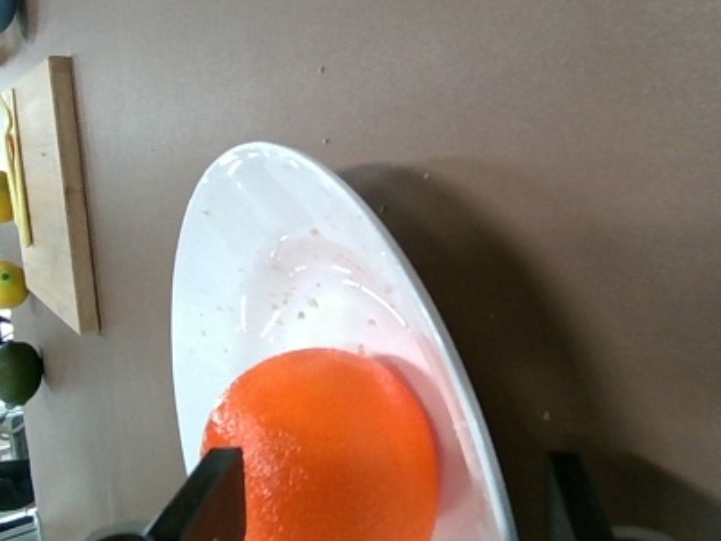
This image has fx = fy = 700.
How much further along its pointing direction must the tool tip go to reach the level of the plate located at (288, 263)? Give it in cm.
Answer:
That'd be 9.8 cm.
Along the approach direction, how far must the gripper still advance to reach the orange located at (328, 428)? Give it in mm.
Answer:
The orange located at (328, 428): 17 mm.
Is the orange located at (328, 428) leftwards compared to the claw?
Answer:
Yes
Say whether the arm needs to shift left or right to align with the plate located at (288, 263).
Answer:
The plate located at (288, 263)? left.
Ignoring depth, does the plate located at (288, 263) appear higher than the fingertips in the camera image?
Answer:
Yes.
